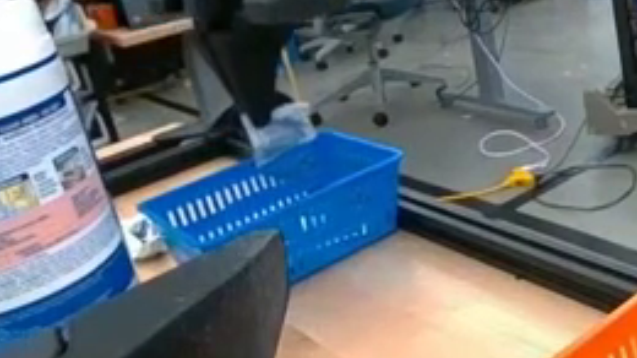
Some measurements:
(1) Please identify which of the point at x=246, y=258 and the point at x=336, y=50 is nearest the camera.
A. the point at x=246, y=258
B. the point at x=336, y=50
Solution: A. the point at x=246, y=258
(2) Let me know the depth of the point at x=199, y=243.
A. 1.16 metres
B. 0.59 metres
C. 2.28 metres
D. 0.30 metres
Solution: B. 0.59 metres
(3) Which one's nearer, the point at x=135, y=74 or the point at x=591, y=30?
A. the point at x=591, y=30
B. the point at x=135, y=74
Solution: B. the point at x=135, y=74
(4) Guess how far the point at x=145, y=72 is from the lens.
A. 5.00 metres
B. 1.18 metres
C. 2.43 metres
D. 0.57 metres
Solution: C. 2.43 metres
(5) Depth estimate for the point at x=74, y=187, please.
A. 0.24 metres
B. 0.58 metres
C. 0.37 metres
D. 0.91 metres
Solution: C. 0.37 metres
(6) The point at x=591, y=30 is how far from the point at x=199, y=243?
A. 6.33 metres
B. 3.50 metres
Solution: B. 3.50 metres
